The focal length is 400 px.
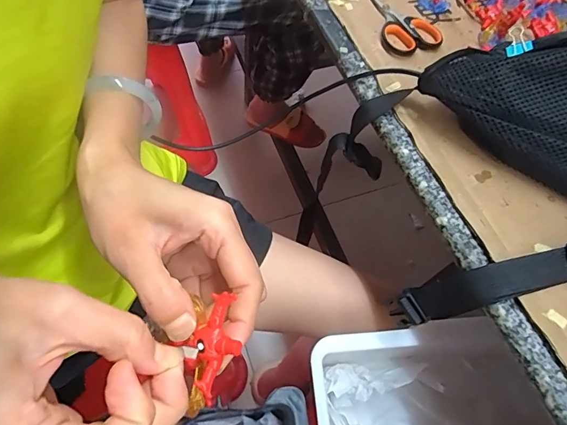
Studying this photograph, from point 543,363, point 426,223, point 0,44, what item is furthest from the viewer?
point 426,223

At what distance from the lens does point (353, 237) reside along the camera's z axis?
1295 millimetres

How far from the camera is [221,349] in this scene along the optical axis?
0.191 metres

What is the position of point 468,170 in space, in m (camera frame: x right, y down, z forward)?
(0.170, -0.040, 0.373)

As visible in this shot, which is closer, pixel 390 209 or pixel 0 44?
pixel 0 44

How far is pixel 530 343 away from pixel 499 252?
6.9 centimetres

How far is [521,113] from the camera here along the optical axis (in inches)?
13.23

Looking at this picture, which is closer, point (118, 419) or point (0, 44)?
point (118, 419)

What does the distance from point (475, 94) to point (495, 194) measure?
3.55 inches

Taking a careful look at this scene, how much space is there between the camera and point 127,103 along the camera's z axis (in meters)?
0.272

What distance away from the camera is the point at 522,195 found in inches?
14.35

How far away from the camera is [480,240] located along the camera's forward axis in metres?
0.343

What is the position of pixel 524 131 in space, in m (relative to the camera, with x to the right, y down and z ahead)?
(0.201, -0.069, 0.337)

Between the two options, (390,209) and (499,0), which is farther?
(390,209)

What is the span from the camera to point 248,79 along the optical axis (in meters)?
1.327

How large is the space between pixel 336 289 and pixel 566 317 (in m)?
0.259

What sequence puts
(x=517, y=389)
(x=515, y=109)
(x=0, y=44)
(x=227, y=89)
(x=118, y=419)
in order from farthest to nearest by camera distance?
(x=227, y=89) > (x=517, y=389) > (x=515, y=109) > (x=0, y=44) > (x=118, y=419)

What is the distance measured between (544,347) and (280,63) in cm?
73.2

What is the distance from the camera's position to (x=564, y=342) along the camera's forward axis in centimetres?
30.4

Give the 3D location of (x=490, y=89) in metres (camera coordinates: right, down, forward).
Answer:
(0.179, -0.108, 0.347)

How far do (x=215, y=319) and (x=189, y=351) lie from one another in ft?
0.061

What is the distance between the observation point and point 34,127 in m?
0.226

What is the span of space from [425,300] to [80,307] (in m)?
0.295
